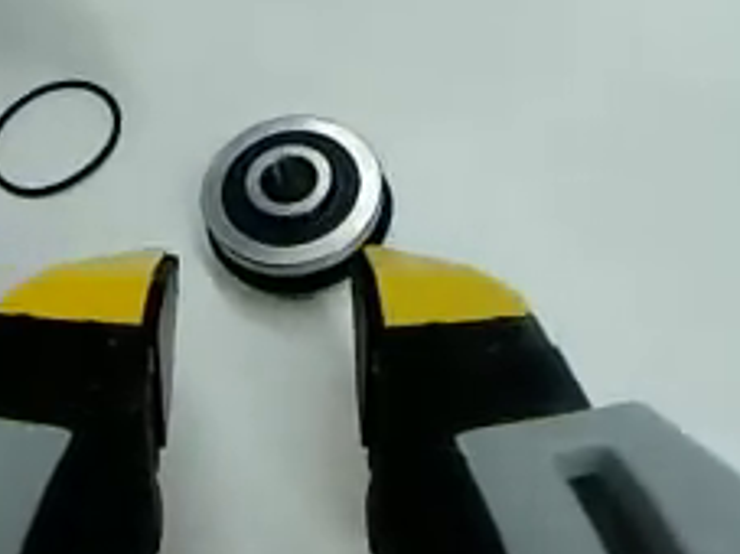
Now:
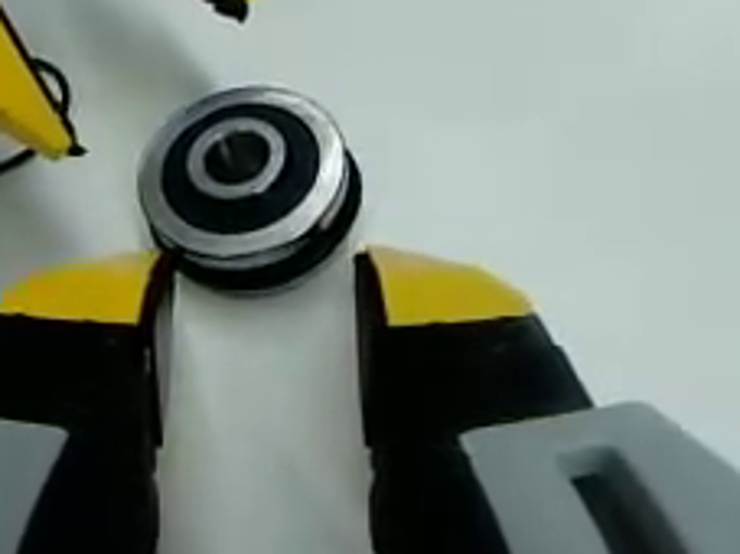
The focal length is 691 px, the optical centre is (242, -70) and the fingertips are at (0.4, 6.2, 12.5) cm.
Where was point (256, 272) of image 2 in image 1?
[299, 280]
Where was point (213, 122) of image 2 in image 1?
[267, 147]
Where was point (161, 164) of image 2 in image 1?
[220, 183]
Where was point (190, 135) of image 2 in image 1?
[246, 158]
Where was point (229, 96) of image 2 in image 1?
[279, 123]
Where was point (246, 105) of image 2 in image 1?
[294, 133]
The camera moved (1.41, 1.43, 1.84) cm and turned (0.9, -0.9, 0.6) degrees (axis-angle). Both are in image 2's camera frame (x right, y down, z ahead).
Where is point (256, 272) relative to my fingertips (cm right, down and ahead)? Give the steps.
Match in image 1: (299, 280)
Lens distortion: too large to triangulate
Estimated depth ≈ 11.5 cm
Right of the camera ≈ 0.3 cm
Down from the camera ≈ 6.2 cm
Offset = (right, down, depth) − fingertips = (0.3, 6.2, 11.5) − (0.4, 6.2, 12.5) = (-0.1, 0.0, -1.0) cm
Between the fingers? yes
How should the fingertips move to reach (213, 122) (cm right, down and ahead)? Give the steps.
Match in image 1: (267, 147)
Lens distortion: small
Corrected for the turn = (267, 147) rotated by (-0.9, 0.9, -0.6) degrees = (280, 159)
Disparity in x = 280 − 213 = 67 px
Pixels from centre = 280 − 242 = 38 px
Depth = (focal length × move right − pixels from centre × move ahead) / disparity = (691 × 1.41 − 38 × 1.84) / 67 = (974.31 − 69.92) / 67 = 904.39 / 67 = 13.5 cm
Right of the camera ≈ -0.6 cm
Down from the camera ≈ 3.9 cm
Offset = (right, down, depth) − fingertips = (-0.6, 3.9, 13.5) − (0.4, 6.2, 12.5) = (-1.0, -2.3, 1.0) cm
Between the fingers? no
